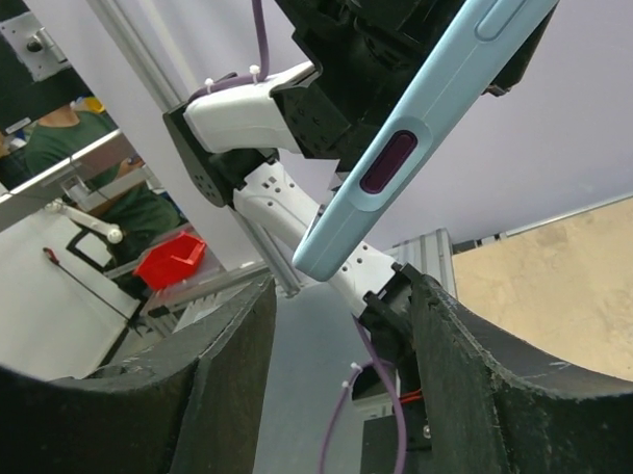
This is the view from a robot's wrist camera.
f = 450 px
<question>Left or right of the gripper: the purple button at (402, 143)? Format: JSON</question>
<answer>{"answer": "right"}</answer>
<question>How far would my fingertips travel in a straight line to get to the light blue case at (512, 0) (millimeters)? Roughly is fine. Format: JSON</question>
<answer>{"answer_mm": 103}</answer>
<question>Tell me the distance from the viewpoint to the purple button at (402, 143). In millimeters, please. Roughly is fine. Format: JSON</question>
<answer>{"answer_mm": 92}</answer>
